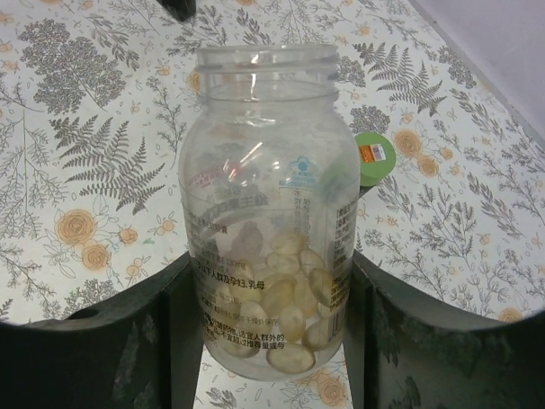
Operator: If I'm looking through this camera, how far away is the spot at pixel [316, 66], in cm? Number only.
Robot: 8.3
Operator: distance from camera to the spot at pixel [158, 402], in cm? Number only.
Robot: 8.2
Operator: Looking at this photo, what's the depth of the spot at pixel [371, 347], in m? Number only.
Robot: 0.090
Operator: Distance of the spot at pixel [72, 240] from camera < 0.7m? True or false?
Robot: true
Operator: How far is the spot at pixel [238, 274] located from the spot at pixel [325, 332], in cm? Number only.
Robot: 3.3
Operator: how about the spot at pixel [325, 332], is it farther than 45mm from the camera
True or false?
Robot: true
